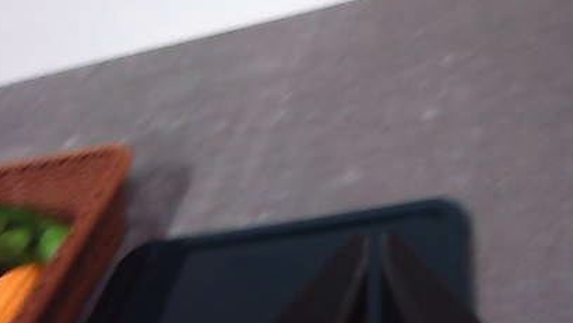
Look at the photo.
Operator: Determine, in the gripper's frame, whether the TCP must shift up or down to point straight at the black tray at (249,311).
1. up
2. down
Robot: 2
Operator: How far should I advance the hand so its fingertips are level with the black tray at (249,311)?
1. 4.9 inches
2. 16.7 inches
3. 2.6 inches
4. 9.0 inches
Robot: 4
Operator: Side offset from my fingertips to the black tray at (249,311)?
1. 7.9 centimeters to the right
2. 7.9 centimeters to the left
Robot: 2
